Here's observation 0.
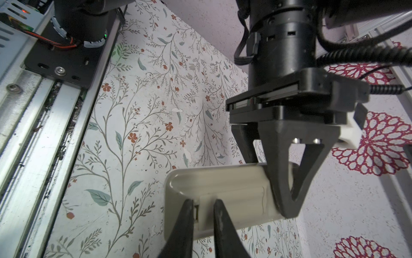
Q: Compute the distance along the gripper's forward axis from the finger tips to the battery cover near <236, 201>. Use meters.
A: 0.011m.
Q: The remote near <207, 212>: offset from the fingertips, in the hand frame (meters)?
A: 0.003m right, 0.008m down, 0.002m forward.
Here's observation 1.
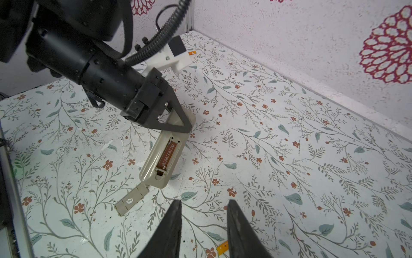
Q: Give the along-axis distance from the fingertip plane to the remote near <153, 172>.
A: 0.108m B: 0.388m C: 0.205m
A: A
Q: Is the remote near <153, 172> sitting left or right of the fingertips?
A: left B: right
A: A
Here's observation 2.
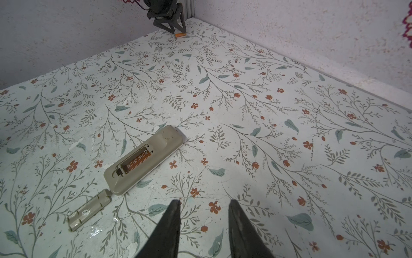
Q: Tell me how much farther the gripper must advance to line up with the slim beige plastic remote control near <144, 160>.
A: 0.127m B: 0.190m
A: A
